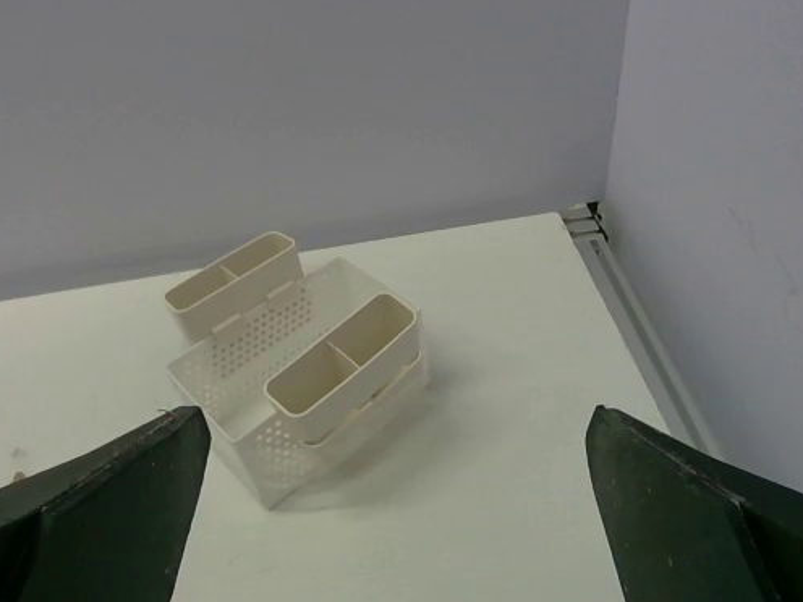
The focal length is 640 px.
The left/right gap between the gripper fingers and the perforated white plastic box at (303,374) measures 69 millimeters to the left.
From the look of it, the perforated white plastic box at (303,374) is 486 millimeters from the camera.
